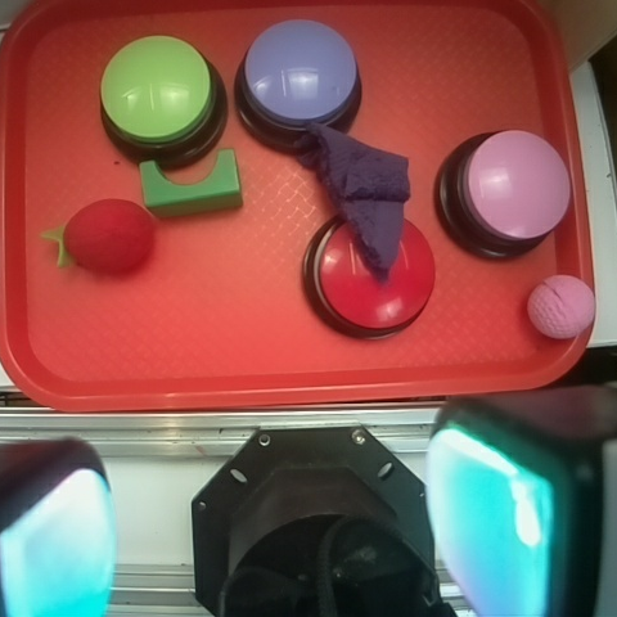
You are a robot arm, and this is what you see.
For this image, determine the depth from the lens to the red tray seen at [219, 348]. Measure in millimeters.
From the viewpoint of this photo, the red tray seen at [219, 348] is 282 mm away.
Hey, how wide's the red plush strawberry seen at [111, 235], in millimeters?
Edge to edge, the red plush strawberry seen at [111, 235] spans 43 mm.
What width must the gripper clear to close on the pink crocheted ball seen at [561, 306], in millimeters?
The span of the pink crocheted ball seen at [561, 306] from edge to edge is 42 mm.
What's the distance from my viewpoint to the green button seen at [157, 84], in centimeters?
From where the picture was taken, the green button seen at [157, 84] is about 25.7 cm away.
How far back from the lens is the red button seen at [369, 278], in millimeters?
The distance from the camera to the red button seen at [369, 278] is 255 mm.
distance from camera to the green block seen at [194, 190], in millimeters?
Relative to the camera, the green block seen at [194, 190] sits at a depth of 257 mm.
